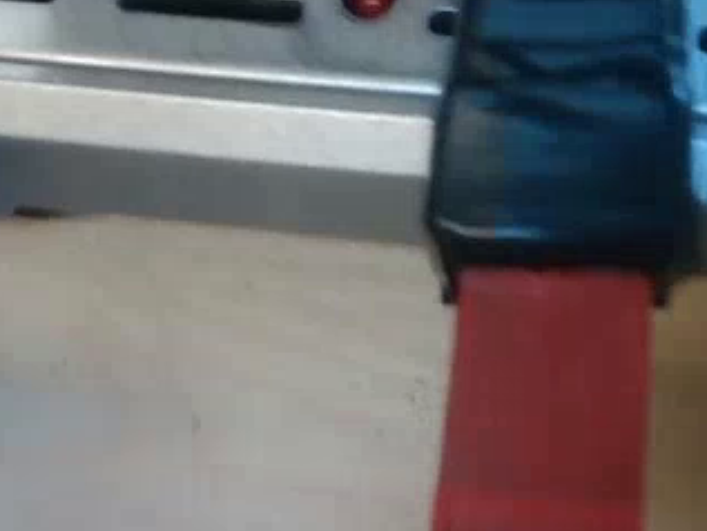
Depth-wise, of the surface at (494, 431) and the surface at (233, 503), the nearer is the surface at (494, 431).
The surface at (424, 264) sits 30.4 cm from the camera.
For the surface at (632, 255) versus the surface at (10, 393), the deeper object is the surface at (10, 393).
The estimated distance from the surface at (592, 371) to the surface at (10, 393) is 20.9 cm.
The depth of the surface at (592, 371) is 13.1 cm.
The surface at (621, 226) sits 13.1 cm from the camera.
